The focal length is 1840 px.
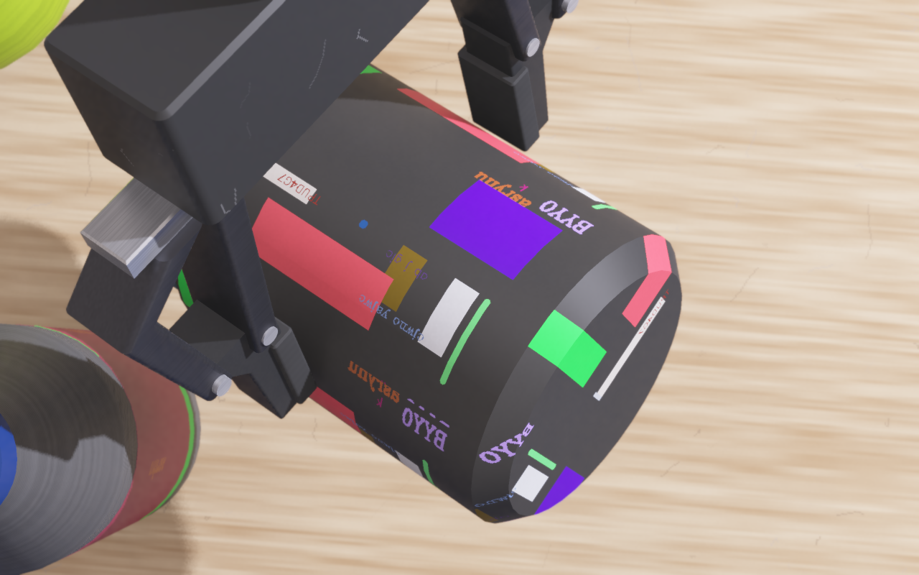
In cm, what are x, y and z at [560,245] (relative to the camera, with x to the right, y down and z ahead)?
(2.2, -0.9, 41.0)

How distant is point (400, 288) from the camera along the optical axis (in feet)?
1.352

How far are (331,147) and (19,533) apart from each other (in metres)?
0.113

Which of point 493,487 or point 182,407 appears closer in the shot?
point 493,487

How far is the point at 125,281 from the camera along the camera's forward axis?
35.9 cm

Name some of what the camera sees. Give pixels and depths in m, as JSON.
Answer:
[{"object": "jar", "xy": [461, 297], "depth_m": 0.406}]

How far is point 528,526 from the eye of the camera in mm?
563

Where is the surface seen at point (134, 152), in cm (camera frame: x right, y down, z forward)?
(-6.0, -2.5, 34.3)

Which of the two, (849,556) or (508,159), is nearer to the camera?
(508,159)

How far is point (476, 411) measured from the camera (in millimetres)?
403

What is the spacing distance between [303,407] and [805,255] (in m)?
0.161

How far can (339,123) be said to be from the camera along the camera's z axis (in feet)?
1.423

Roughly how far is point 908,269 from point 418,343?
0.707 feet

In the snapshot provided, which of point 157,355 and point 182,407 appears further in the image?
point 182,407

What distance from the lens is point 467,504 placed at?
425 mm

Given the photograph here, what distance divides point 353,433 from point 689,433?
103mm

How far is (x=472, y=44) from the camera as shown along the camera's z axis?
17.13 inches

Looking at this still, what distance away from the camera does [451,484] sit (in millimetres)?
421
